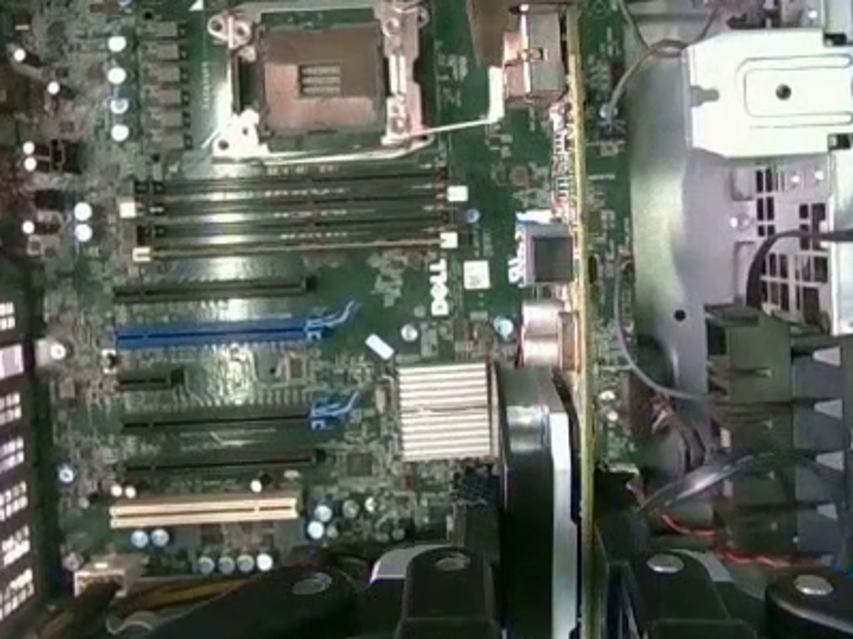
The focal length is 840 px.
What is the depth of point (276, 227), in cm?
39.3
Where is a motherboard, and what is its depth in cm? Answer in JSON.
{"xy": [298, 219], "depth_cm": 39.3}
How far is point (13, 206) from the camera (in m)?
0.39
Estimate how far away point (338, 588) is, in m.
0.10
